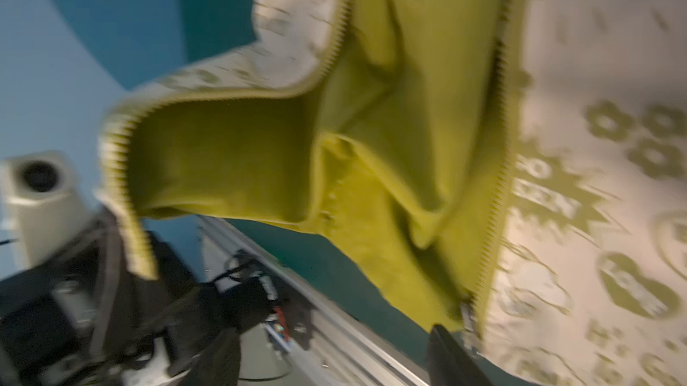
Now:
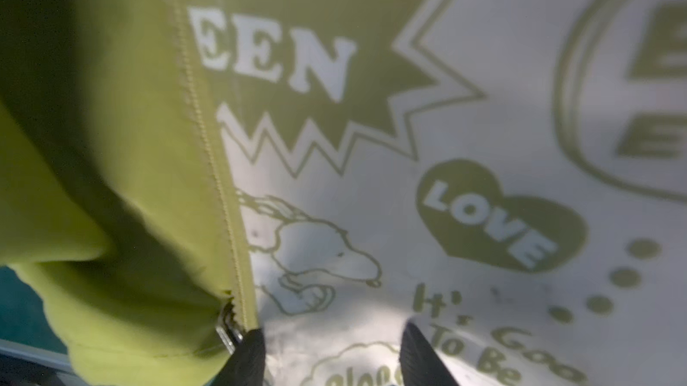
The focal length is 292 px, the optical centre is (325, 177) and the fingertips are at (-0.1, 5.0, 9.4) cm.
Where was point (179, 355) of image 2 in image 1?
[441, 310]
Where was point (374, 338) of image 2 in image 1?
[555, 350]
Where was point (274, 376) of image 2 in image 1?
[485, 347]
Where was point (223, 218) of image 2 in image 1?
[487, 249]
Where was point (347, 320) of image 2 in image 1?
[542, 330]
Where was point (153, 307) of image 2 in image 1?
[436, 282]
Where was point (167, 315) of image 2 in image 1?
[440, 289]
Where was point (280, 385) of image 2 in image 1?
[487, 353]
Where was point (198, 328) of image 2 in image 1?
[450, 303]
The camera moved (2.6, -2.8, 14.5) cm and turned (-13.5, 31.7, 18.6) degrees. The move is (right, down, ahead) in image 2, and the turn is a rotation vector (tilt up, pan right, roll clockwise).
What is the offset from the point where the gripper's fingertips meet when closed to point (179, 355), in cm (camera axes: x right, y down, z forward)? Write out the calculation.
In image 1: (441, 310)
Lens distortion: small
With the camera's turn undone = (441, 310) rotated by (13.5, -31.7, -18.6) degrees = (294, 214)
Parallax in y = 214 - 355 = -141 px
Pixels from centre = 214 - 177 = 37 px
Depth = (focal length * move down - pixels from centre * move ahead) / parallax = (292 * (-2.8) - 37 * 14.5) / (-141) = (-817.6 - 536.5) / (-141) = -1354.1 / (-141) = 9.6 cm
Right of the camera ~ -4.8 cm
Down from the camera ~ 5.5 cm
Offset = (right, down, depth) - fingertips = (-4.8, 5.5, 9.6) - (-0.1, 5.0, 9.4) = (-4.7, 0.5, 0.2) cm
Between the fingers? maybe
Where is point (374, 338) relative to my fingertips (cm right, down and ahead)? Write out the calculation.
In image 1: (555, 350)
Lens distortion: small
With the camera's turn undone = (555, 350) rotated by (13.5, -31.7, -18.6) degrees = (372, 204)
Parallax in y = 204 - 338 = -134 px
Pixels from centre = 204 - 177 = 27 px
Depth = (focal length * move down - pixels from centre * move ahead) / parallax = (292 * (-2.8) - 27 * 14.5) / (-134) = (-817.6 - 391.5) / (-134) = -1209.1 / (-134) = 9.0 cm
Right of the camera ~ 1.5 cm
Down from the camera ~ 4.7 cm
Offset = (right, down, depth) - fingertips = (1.5, 4.7, 9.0) - (-0.1, 5.0, 9.4) = (1.6, -0.3, -0.4) cm
Between the fingers? yes
